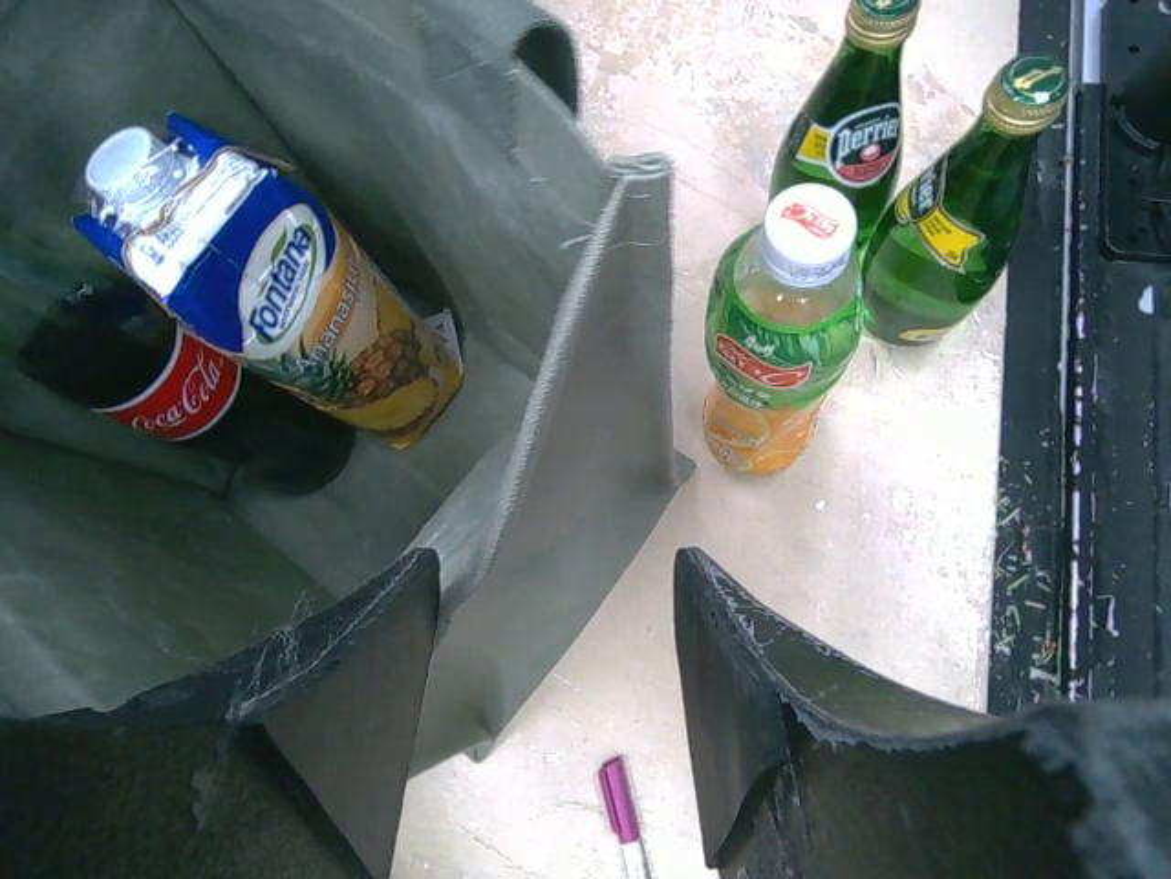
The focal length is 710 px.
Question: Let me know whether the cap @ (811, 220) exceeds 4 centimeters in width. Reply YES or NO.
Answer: NO

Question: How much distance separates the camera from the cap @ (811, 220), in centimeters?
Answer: Somewhere near 23.1 centimeters.

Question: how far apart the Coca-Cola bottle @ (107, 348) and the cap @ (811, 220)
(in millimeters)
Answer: About 284 millimeters.

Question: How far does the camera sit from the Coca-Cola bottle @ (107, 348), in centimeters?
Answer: The Coca-Cola bottle @ (107, 348) sits about 29.5 centimeters away.

